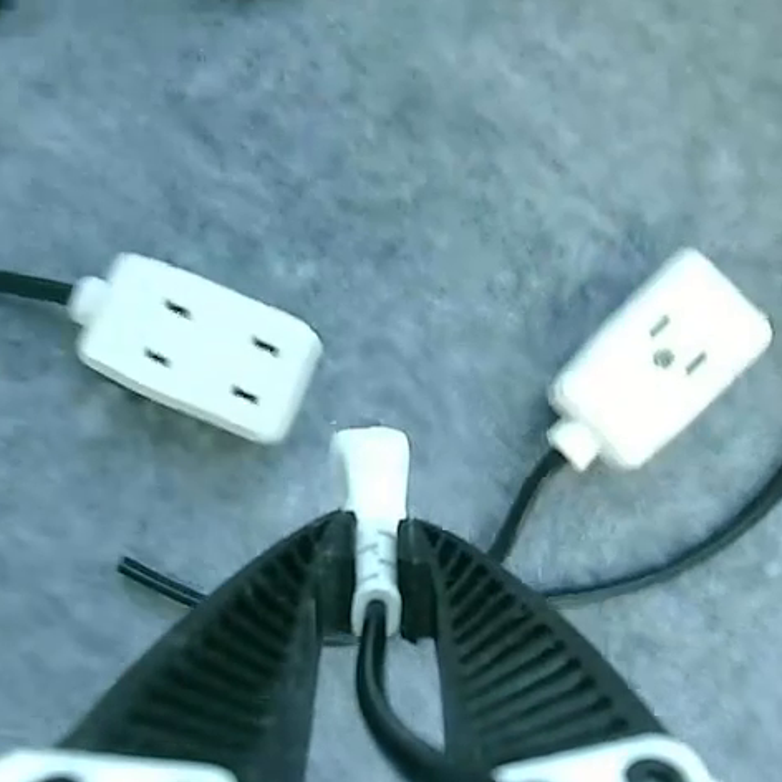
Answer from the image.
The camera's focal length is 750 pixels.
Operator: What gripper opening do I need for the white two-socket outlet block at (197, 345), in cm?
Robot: Around 3.0 centimetres
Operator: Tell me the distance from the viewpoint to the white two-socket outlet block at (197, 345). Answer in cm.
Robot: Around 17.2 centimetres
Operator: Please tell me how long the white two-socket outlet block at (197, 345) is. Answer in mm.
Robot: Around 59 millimetres
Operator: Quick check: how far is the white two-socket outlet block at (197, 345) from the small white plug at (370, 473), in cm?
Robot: Around 5.9 centimetres
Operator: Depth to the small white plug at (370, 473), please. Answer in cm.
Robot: Around 13.9 centimetres
